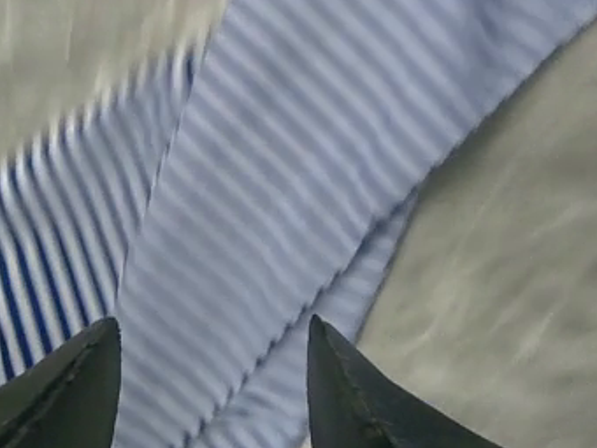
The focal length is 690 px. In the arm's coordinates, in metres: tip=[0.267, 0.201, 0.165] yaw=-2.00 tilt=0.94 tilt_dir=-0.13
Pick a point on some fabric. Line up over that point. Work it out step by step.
Fabric: at (227, 199)
Spot straight below the gripper: (356, 300)
Error right in the picture ≈ -0.057 m
Error up in the picture ≈ 0.043 m
Picture right, in the arm's axes = (cos(yaw), sin(yaw)) = (cos(-2.00), sin(-2.00)) = (-0.416, -0.909)
Picture up, in the arm's axes = (-sin(yaw), cos(yaw)) = (0.909, -0.416)
Move = error right · picture right + error up · picture up = -0.057 · (-0.416, -0.909) + 0.043 · (0.909, -0.416) = (0.063, 0.034) m
Goal = tip + move = (0.267, 0.201) + (0.063, 0.034) = (0.330, 0.235) m
Distance to move = √(0.063² + 0.034²) = 0.072 m
Lined up before the move (within 0.02 m)? 0.072 ≥ 0.02, so no
